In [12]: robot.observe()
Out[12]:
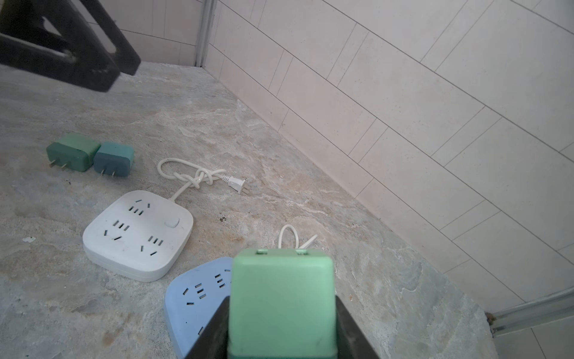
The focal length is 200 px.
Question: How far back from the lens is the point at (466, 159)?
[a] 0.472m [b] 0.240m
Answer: [a] 0.472m

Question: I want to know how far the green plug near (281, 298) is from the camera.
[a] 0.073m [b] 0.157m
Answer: [a] 0.073m

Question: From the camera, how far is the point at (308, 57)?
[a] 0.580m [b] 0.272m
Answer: [a] 0.580m

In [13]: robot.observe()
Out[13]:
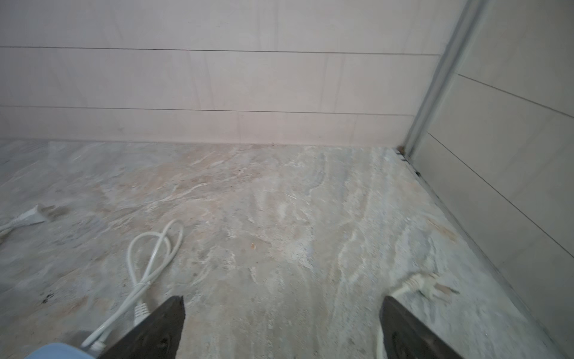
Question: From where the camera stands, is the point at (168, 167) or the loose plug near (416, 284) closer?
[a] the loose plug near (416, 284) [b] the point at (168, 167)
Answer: [a] the loose plug near (416, 284)

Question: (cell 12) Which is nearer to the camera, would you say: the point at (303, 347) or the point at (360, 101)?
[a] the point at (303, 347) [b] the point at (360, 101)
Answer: [a] the point at (303, 347)

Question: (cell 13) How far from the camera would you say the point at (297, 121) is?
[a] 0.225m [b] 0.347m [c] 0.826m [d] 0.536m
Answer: [d] 0.536m

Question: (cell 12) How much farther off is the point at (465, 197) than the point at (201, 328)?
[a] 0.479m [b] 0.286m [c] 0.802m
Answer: [b] 0.286m

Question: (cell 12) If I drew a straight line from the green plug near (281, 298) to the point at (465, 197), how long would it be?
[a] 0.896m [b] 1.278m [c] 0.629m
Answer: [c] 0.629m

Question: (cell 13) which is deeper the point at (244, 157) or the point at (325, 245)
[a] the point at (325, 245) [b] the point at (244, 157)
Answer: [b] the point at (244, 157)

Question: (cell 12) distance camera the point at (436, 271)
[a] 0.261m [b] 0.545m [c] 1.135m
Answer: [b] 0.545m

